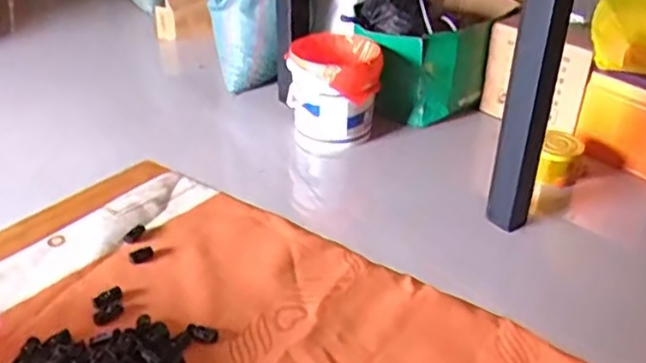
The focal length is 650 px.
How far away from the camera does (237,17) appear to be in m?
2.082

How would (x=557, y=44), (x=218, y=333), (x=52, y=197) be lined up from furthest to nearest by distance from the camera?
(x=52, y=197)
(x=557, y=44)
(x=218, y=333)

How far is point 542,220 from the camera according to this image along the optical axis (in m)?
1.816

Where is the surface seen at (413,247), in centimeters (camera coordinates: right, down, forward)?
(26.9, 19.8, 192.8)

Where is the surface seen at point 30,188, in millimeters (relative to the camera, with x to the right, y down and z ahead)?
(-845, 21, 1873)

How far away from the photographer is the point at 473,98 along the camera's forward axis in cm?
202.6

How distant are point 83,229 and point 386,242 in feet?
4.359

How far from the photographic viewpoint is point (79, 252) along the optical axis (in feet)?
2.177

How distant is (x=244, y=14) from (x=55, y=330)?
64.20 inches

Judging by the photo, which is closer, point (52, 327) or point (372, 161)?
point (52, 327)

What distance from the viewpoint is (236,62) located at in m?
2.139

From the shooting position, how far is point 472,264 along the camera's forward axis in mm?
1896

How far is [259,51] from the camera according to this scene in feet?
6.838

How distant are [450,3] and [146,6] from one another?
1.329 metres

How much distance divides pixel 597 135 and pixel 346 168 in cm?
71.5

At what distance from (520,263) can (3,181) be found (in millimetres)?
1525

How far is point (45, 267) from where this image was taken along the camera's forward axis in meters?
0.646

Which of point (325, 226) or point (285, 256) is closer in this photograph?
point (285, 256)

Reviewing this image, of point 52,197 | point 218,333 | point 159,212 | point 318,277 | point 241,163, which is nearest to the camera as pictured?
point 218,333

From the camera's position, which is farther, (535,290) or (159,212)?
(535,290)

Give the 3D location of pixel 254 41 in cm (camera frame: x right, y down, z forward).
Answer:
(-21.9, -44.6, 206.2)

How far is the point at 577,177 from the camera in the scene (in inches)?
68.20

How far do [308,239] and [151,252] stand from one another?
0.160 metres
